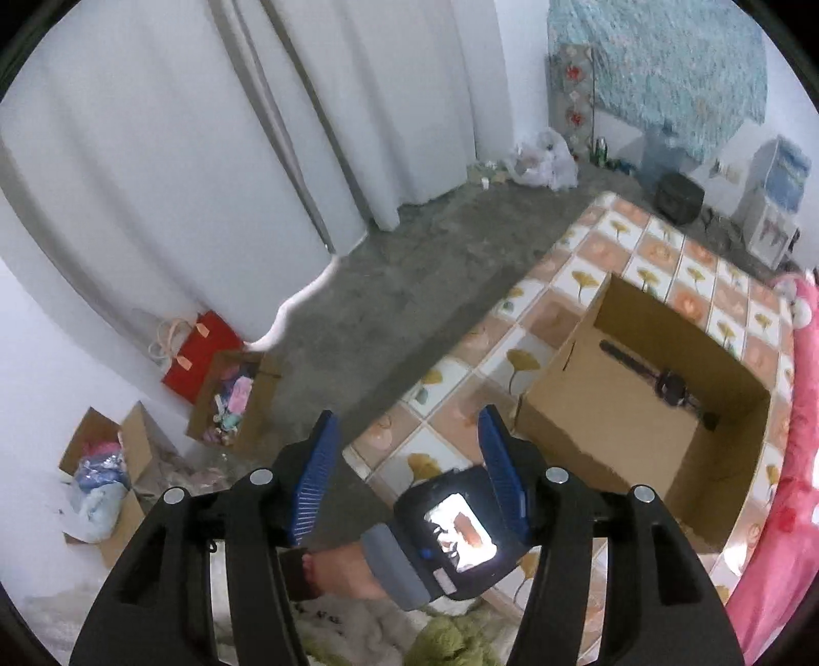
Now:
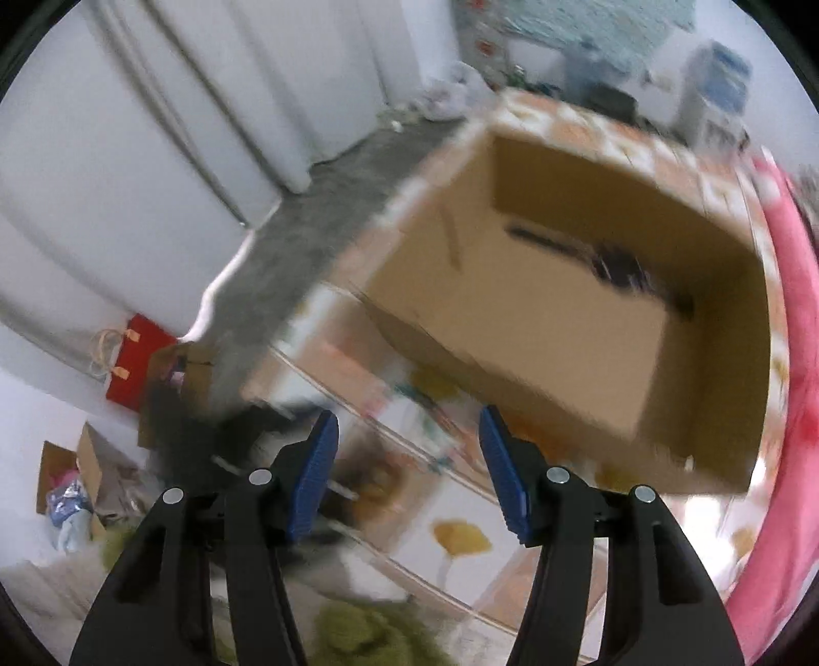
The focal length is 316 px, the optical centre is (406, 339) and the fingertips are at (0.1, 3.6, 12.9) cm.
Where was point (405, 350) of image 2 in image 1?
[526, 431]
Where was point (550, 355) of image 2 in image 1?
[615, 444]
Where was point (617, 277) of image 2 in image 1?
[669, 394]
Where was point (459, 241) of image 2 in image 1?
[573, 355]
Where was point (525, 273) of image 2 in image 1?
[610, 382]
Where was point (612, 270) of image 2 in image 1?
[668, 389]
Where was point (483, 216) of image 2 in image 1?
[589, 333]
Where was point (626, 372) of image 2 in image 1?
[662, 462]
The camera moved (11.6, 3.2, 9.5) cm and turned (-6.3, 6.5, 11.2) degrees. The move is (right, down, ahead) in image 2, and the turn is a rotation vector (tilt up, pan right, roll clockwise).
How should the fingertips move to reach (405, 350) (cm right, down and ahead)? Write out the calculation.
In image 1: (526, 431)
Lens distortion: too large to triangulate
Depth: about 27.0 cm
Right of the camera = (x - centre x) * depth / focal length = (405 - 406) * 27.0 / 316 = -0.1 cm
Down from the camera = (y - centre y) * depth / focal length = (350 - 339) * 27.0 / 316 = 0.9 cm
Offset = (right, down, depth) - fingertips = (-0.1, 0.9, 27.0) - (0.1, 3.6, 12.9) = (-0.2, -2.7, 14.1) cm
Between the fingers? no
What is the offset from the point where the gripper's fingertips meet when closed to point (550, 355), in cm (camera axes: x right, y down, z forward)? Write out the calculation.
In image 1: (615, 444)
Lens distortion: too large to triangulate
Depth: about 26.2 cm
Right of the camera: about 12.9 cm
Down from the camera: about 1.5 cm
Offset = (right, down, depth) - fingertips = (12.9, 1.5, 26.2) - (0.1, 3.6, 12.9) = (12.8, -2.1, 13.3) cm
Between the fingers? no
